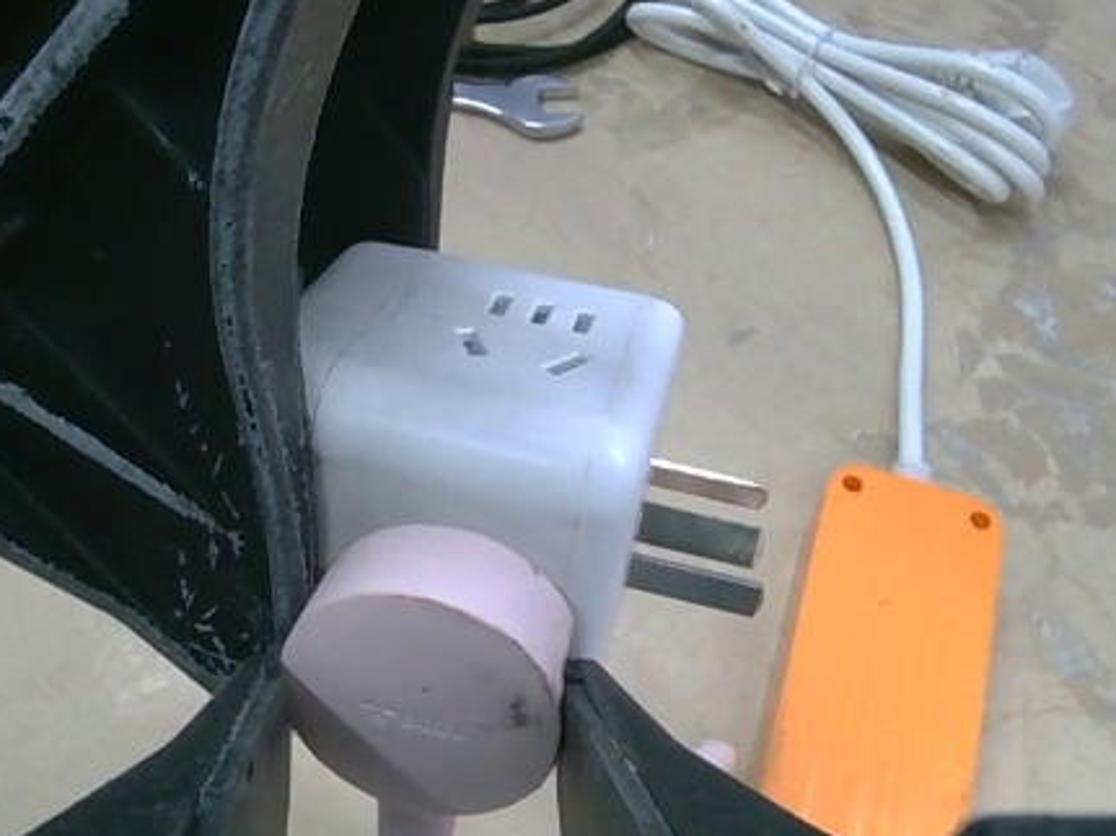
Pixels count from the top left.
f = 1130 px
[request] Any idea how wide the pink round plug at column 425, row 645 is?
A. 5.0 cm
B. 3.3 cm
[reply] B
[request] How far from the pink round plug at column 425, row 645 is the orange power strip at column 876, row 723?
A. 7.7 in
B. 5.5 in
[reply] A
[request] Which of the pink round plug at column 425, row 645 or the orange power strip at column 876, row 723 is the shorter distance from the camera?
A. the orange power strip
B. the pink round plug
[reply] B
